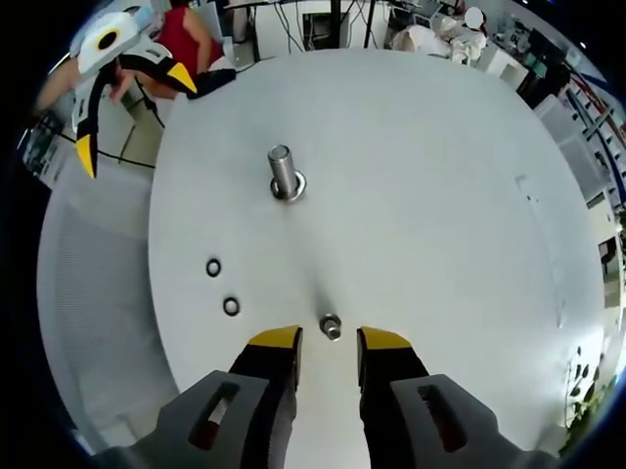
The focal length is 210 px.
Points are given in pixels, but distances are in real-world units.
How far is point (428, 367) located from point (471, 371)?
67 mm

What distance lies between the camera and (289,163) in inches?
6.32

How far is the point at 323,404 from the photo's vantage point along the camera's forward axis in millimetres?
152

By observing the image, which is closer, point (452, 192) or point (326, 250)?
point (326, 250)

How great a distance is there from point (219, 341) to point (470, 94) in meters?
0.67

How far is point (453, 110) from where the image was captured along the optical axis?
0.28 metres

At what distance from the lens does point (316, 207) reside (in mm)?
212

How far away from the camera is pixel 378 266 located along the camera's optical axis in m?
0.19

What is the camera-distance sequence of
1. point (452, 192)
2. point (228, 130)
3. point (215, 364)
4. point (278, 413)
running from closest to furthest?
1. point (278, 413)
2. point (215, 364)
3. point (452, 192)
4. point (228, 130)

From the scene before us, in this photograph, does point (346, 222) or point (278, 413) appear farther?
point (346, 222)

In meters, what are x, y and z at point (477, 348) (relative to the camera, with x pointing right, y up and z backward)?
(0.179, -0.124, -0.160)

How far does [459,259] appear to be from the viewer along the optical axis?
193 mm

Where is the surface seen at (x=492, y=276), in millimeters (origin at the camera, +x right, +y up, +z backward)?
(209, -45, -186)

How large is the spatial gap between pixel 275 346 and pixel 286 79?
0.40m

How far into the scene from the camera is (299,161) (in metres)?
0.23

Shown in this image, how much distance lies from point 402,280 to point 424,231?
60 mm

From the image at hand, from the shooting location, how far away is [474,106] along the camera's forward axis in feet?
0.95

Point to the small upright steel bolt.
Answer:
(332,327)
